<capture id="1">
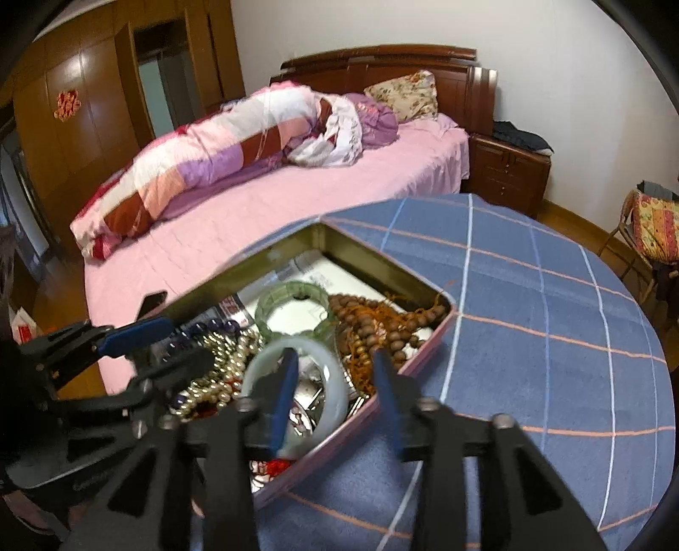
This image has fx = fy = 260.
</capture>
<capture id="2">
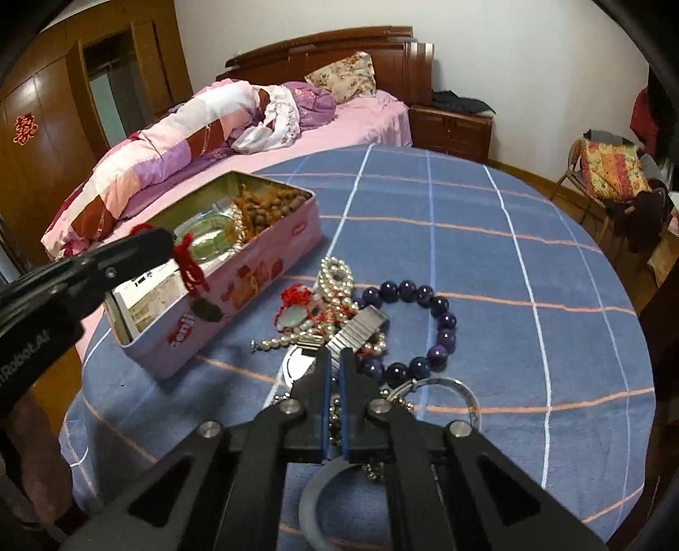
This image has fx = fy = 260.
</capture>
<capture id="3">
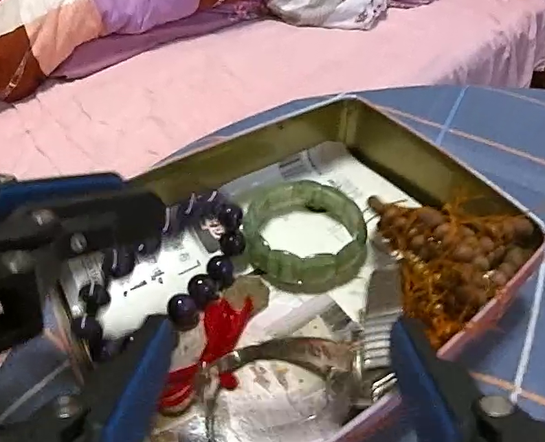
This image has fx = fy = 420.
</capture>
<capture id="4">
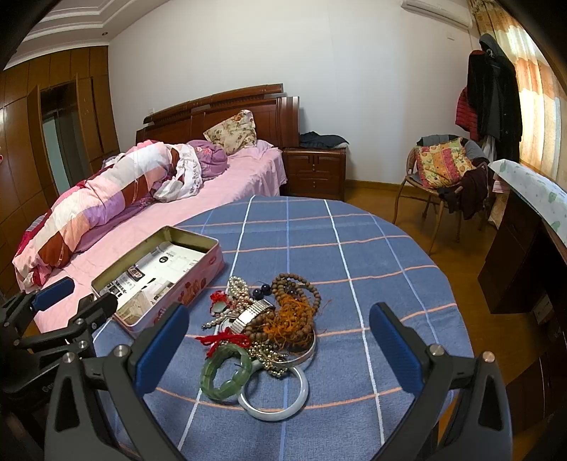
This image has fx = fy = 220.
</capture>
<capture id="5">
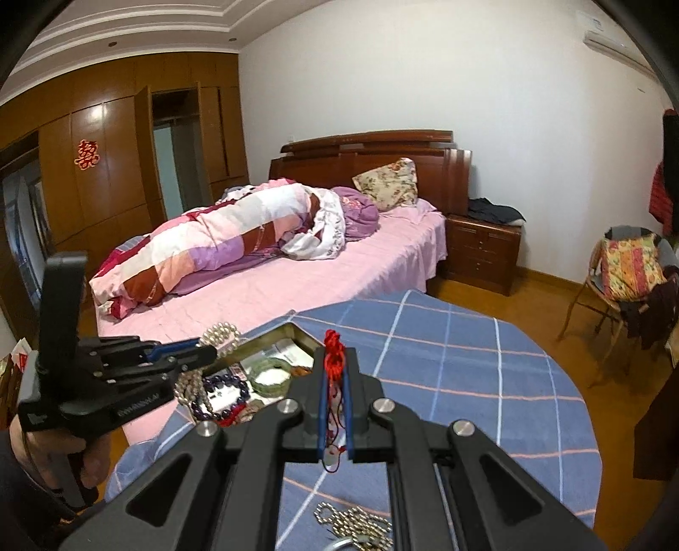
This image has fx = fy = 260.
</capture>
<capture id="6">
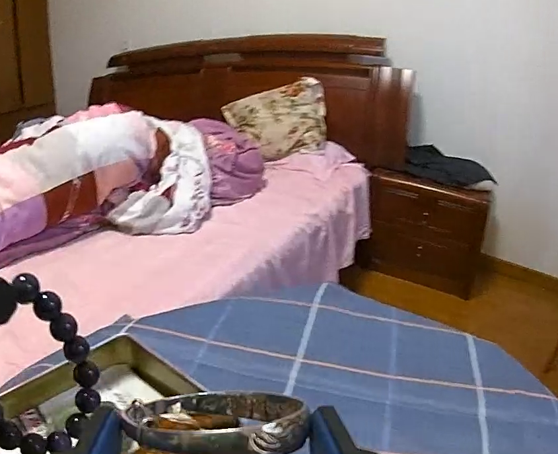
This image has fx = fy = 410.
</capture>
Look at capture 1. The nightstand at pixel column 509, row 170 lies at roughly 113.6 cm from the camera.
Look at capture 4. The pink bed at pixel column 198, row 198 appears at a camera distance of 101.3 cm.
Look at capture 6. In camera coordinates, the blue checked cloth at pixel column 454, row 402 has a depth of 31.8 cm.
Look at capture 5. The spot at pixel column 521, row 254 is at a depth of 161.5 cm.
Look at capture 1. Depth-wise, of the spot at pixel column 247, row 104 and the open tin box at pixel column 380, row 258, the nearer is the open tin box at pixel column 380, row 258.
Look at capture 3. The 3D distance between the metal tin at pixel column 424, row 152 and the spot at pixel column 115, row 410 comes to 19.8 cm.
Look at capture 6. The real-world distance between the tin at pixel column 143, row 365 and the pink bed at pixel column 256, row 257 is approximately 62.9 cm.
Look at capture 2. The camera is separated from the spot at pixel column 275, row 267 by 20.6 cm.
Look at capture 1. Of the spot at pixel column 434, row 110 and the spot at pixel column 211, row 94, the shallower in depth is the spot at pixel column 434, row 110.
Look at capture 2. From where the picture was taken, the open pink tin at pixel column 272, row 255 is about 19.7 cm away.
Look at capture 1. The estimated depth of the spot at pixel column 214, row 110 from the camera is 211.7 cm.
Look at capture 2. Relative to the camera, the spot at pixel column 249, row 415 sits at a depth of 14.2 cm.
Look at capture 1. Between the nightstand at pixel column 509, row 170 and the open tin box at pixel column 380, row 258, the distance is 153.2 cm.
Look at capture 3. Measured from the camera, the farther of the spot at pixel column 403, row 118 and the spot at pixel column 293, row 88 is the spot at pixel column 293, row 88.
